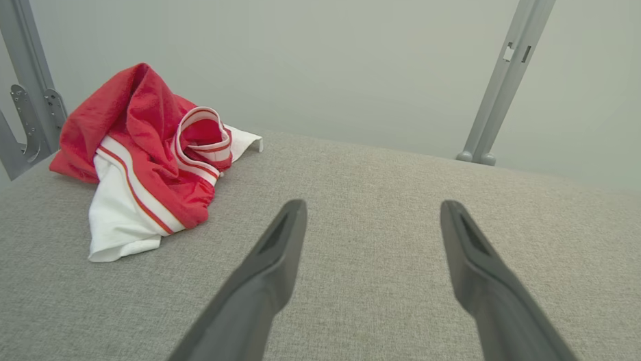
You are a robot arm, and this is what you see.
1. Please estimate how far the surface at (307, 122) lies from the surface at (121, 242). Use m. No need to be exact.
0.54 m.
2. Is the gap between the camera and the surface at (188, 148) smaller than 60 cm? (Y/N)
Y.
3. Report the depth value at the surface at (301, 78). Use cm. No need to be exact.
70 cm.
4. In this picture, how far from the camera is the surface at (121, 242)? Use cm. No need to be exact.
26 cm.
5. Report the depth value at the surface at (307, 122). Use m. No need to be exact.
0.75 m.
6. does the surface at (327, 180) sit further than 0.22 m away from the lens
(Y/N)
Y.
